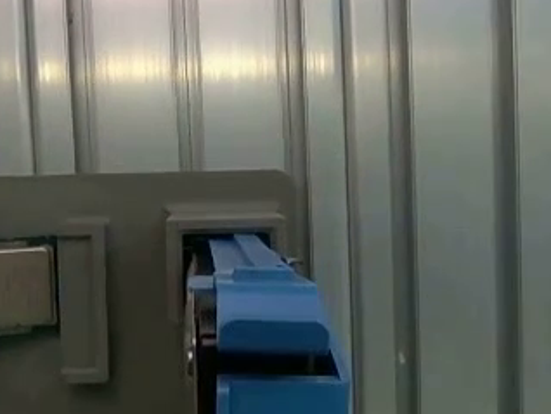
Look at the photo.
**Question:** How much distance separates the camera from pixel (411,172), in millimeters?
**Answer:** Pixel (411,172) sits about 272 mm away.

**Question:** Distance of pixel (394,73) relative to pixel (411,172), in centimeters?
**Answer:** Looks like 3.8 cm.

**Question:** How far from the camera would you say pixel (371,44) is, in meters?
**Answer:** Maybe 0.266 m.

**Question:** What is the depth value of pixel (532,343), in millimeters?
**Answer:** Roughly 280 mm from the viewpoint.

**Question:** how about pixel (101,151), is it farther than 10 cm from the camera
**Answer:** Yes.

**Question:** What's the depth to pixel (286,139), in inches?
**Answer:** I'd say 10.4 in.

